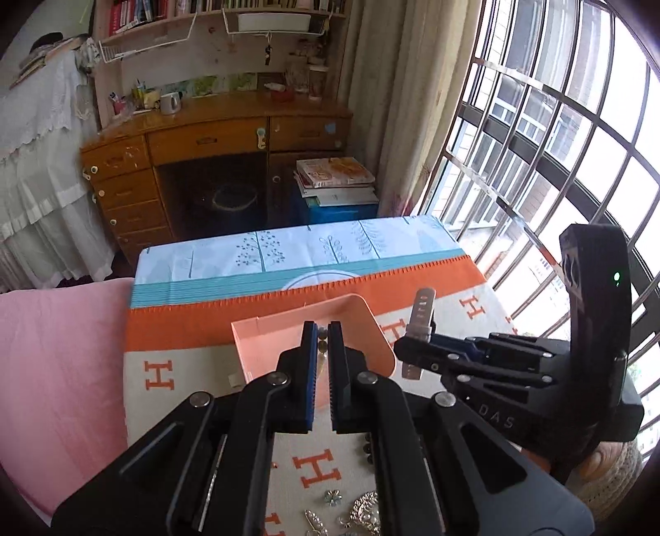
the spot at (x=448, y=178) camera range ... 0.87 meters
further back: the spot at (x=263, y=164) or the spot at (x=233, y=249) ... the spot at (x=263, y=164)
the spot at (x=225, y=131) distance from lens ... 0.84 meters
